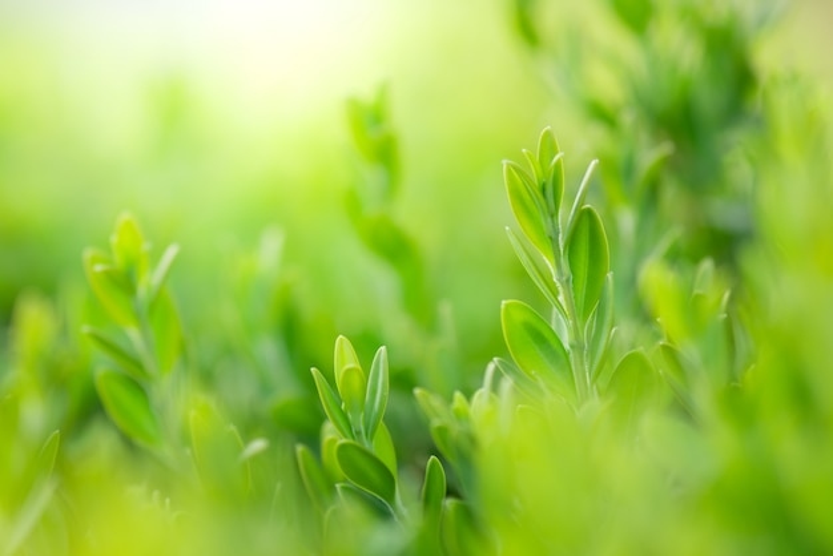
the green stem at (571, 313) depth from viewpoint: 22.4 centimetres
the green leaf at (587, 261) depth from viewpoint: 22.7 centimetres
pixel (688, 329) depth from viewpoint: 21.7 centimetres
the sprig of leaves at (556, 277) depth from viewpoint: 22.4 centimetres
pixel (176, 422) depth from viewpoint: 26.0 centimetres
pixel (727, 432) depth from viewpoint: 18.5 centimetres
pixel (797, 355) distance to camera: 18.3 centimetres
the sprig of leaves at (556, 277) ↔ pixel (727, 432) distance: 4.9 centimetres
